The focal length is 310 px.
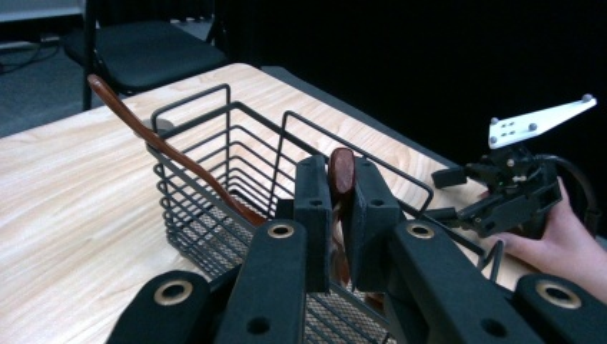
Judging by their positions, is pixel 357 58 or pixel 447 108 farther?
pixel 357 58

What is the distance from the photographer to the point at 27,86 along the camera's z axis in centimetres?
140.2

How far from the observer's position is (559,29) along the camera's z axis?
2.894 feet

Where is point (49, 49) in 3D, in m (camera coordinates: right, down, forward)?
(-1.374, -0.664, 1.665)

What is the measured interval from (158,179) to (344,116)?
0.301 meters

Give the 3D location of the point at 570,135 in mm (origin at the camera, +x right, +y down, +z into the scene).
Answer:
(858, -119, 991)

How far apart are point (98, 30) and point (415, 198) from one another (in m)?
1.075

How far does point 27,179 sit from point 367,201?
0.375 metres

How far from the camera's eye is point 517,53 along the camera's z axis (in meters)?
0.964

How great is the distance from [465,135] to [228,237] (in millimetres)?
1140

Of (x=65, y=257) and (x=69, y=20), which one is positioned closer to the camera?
(x=65, y=257)

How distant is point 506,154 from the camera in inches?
11.56

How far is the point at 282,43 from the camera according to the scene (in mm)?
1491

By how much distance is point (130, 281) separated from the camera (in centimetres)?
25.6

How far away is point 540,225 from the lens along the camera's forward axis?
0.322m

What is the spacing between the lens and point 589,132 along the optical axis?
3.158ft
